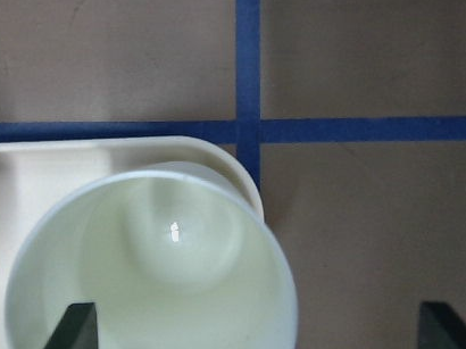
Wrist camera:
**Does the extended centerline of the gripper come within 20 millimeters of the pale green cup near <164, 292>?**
no

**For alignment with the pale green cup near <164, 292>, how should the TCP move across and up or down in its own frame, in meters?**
The sideways and vertical offset from the gripper's axis to the pale green cup near <164, 292> is 0.037 meters to the left and 0.020 meters down.

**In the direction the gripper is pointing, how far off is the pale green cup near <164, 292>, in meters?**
The remaining forward travel before the fingers are even with the pale green cup near <164, 292> is 0.060 meters.

